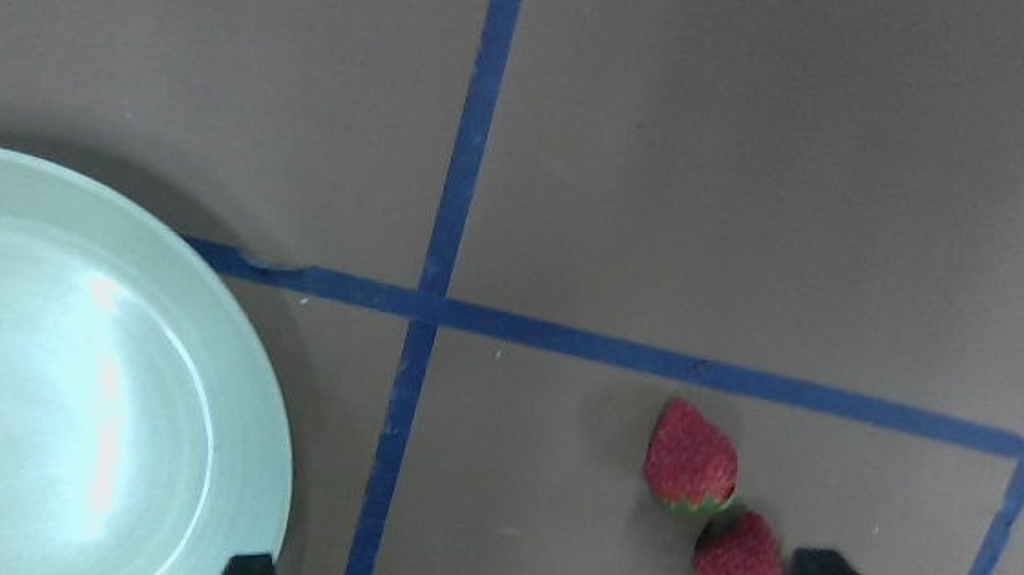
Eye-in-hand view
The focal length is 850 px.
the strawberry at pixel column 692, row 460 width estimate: 3.1 cm
